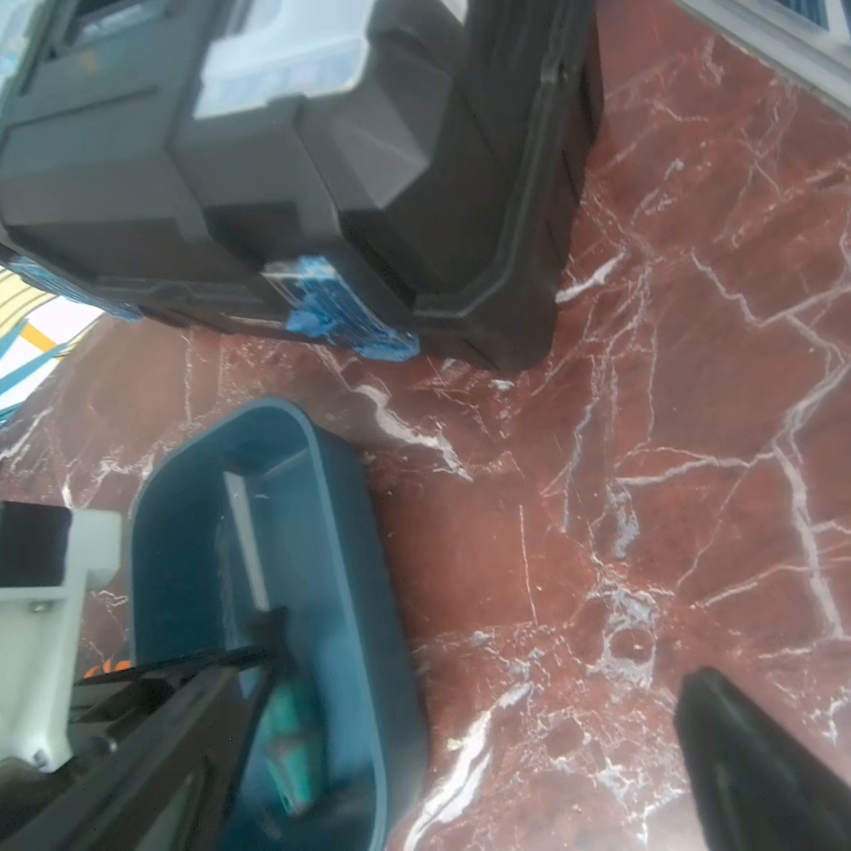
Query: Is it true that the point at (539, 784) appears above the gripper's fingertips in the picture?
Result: Nope
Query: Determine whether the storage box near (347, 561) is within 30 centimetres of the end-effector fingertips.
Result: Yep
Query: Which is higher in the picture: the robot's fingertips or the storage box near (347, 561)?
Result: The storage box near (347, 561)
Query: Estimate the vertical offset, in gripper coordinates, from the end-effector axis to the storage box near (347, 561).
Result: Down: 8.6 centimetres
